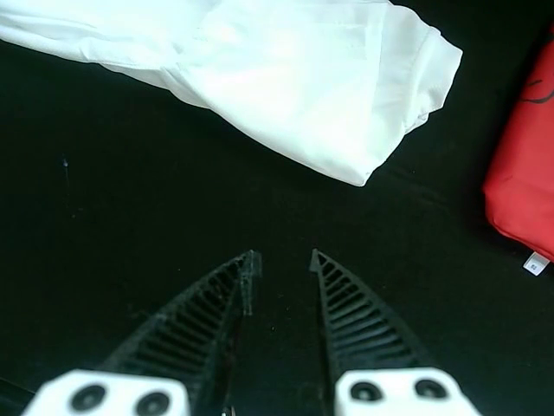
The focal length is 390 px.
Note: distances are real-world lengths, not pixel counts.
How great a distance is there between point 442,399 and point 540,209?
0.25 m

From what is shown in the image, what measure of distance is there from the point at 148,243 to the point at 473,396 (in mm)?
277

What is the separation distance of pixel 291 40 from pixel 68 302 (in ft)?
0.76

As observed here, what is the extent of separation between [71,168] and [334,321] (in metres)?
0.23

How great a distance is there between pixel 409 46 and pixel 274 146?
0.367 feet

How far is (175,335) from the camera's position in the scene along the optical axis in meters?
0.09

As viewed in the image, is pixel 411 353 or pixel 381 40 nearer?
pixel 411 353

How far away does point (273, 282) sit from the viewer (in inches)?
11.15

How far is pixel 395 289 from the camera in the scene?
0.960 ft

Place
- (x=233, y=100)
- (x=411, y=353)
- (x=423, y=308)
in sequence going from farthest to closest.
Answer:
(x=423, y=308) → (x=233, y=100) → (x=411, y=353)

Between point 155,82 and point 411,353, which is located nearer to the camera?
point 411,353

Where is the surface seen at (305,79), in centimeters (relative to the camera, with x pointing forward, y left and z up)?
(25.4, -2.1, 7.9)

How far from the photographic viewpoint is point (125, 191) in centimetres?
26.6

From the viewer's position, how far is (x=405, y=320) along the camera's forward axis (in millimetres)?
297

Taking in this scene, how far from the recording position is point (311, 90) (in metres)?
0.25

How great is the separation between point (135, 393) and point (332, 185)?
22.2 cm

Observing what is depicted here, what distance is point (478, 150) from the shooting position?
0.934 ft

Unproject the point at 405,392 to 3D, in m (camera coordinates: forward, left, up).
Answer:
(0.074, -0.025, -0.035)

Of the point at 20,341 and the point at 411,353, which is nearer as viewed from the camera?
the point at 411,353

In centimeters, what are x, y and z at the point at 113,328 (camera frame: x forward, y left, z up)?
(27.6, 11.1, -8.9)

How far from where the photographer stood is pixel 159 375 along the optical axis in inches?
3.20

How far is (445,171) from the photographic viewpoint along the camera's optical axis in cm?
28.5

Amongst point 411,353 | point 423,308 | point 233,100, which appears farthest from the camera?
point 423,308
